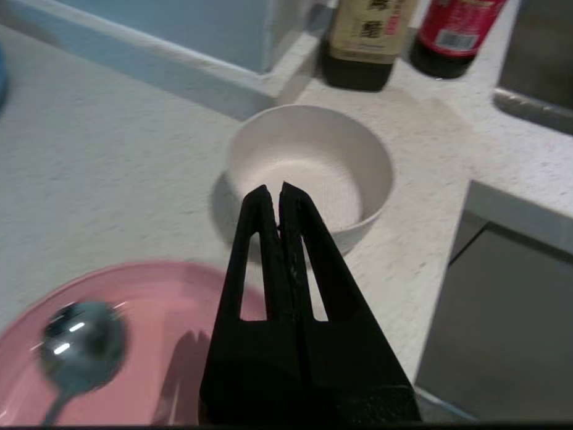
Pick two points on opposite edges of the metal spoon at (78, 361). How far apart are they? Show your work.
True size ≈ 4.5 cm
Opposite edges: (40, 365), (124, 357)
Size in pixels = sqrt((124 - 40)^2 + (365 - 357)^2) = 84 px
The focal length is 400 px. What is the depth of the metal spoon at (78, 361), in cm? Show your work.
Depth = focal length * true size / size in pixels = 400 * 4.5 / 84 = 21.4 cm
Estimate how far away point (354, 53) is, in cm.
36.6
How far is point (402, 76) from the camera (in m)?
0.406
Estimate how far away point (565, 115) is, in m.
0.378
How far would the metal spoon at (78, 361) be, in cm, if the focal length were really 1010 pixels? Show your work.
Depth = focal length * true size / size in pixels = 1010 * 4.5 / 84 = 54.1 cm
